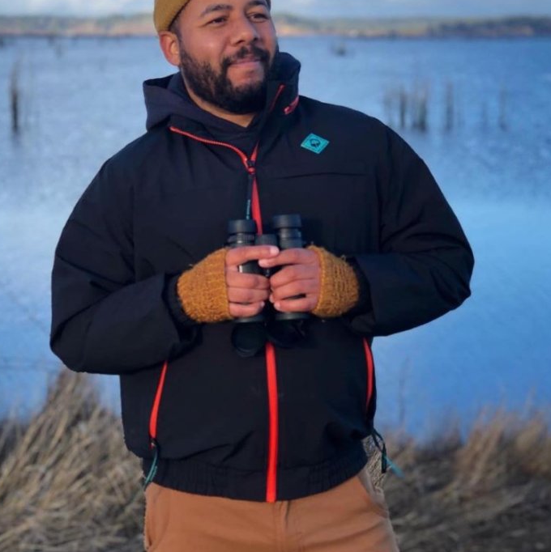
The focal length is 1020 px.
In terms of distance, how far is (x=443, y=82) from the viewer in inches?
915

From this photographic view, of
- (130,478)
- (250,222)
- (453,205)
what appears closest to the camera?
(250,222)

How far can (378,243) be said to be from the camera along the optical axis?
7.02 ft

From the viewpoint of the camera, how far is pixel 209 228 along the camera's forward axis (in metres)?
2.02

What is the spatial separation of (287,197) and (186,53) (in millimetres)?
388

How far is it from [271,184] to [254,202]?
0.17 ft

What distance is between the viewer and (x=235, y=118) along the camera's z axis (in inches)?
83.8

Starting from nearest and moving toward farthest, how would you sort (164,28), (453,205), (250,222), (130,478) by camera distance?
(250,222) < (164,28) < (130,478) < (453,205)

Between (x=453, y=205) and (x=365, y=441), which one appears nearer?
(x=365, y=441)

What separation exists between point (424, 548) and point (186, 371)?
240cm

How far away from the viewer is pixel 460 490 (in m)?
4.57

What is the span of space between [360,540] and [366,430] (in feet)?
0.71

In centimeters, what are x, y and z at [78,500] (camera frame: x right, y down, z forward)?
(-78, 89, 405)

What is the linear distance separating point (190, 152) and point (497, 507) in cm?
283

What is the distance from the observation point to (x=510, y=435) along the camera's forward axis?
16.6ft

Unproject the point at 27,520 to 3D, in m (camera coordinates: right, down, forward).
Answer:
(-0.92, 0.91, 3.79)

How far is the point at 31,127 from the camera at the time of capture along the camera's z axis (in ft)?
53.8

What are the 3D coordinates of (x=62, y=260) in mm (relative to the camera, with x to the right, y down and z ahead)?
(-430, -32, 2057)

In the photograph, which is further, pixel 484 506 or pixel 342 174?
pixel 484 506

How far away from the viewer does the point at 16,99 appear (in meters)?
16.9

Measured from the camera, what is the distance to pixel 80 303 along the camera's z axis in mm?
2012

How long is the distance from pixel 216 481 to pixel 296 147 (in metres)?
0.68

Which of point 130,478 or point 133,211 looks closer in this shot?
point 133,211
